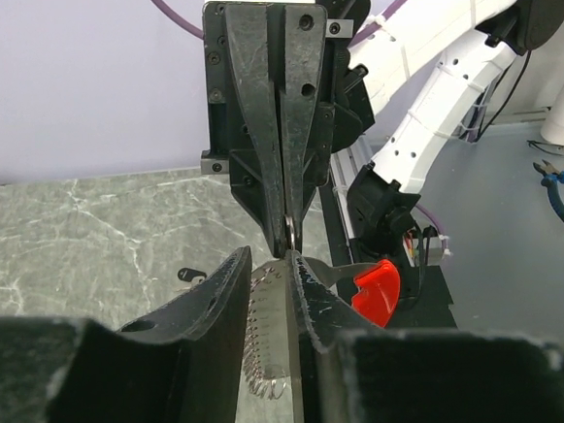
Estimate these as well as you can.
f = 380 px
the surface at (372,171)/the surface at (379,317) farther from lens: The surface at (372,171)
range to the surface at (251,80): 18.2 centimetres
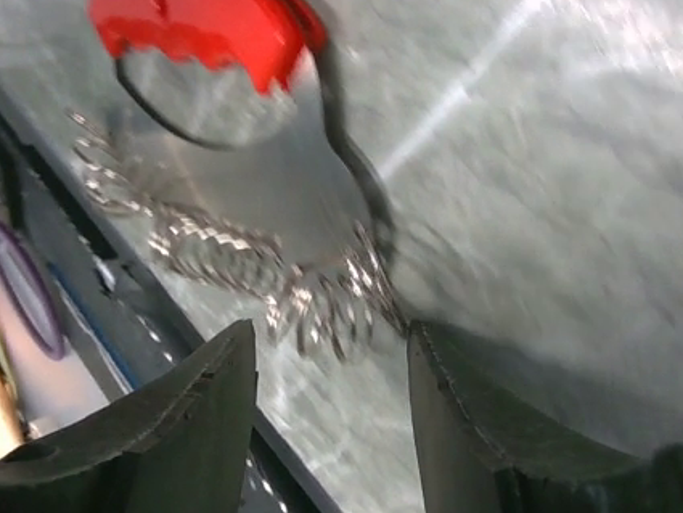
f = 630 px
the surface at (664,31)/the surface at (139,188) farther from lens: The surface at (139,188)
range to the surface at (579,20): 9.6 centimetres
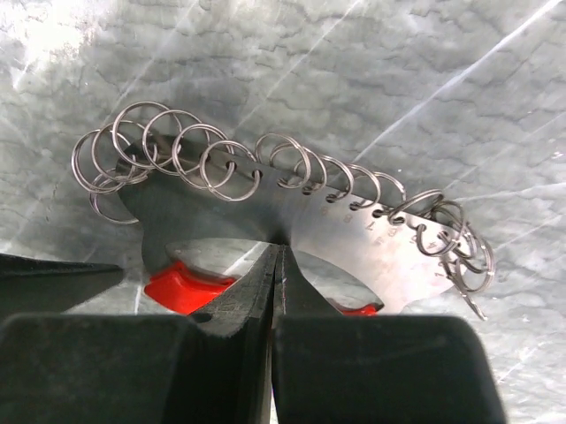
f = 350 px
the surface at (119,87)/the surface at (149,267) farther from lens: The surface at (149,267)
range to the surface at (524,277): 15.7 centimetres
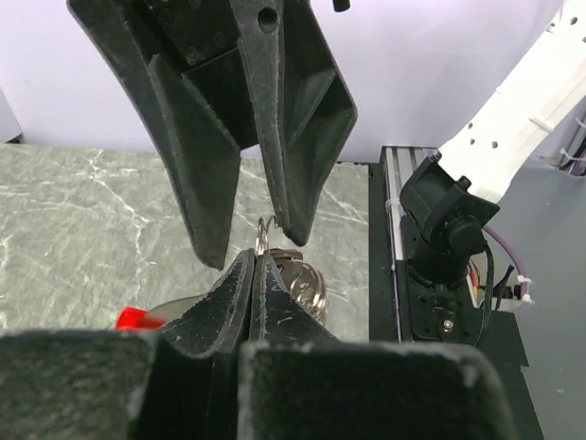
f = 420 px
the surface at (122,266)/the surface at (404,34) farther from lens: The surface at (404,34)
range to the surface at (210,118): 18.7 centimetres
